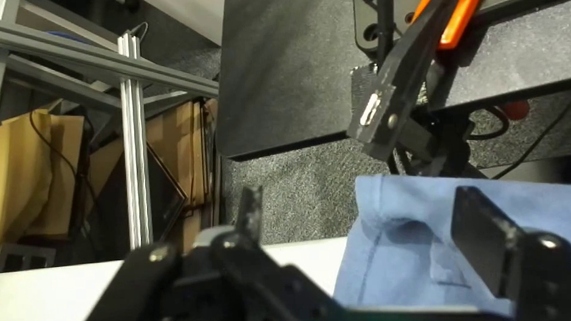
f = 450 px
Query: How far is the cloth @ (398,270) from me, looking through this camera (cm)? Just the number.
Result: 25.9
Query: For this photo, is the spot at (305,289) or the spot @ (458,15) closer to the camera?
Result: spot at (305,289)
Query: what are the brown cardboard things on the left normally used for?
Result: cardboard like that is normally used for packing and shipping things.
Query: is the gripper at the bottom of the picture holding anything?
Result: doesn't look like it
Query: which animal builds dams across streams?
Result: a beaver
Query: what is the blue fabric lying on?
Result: a white surface
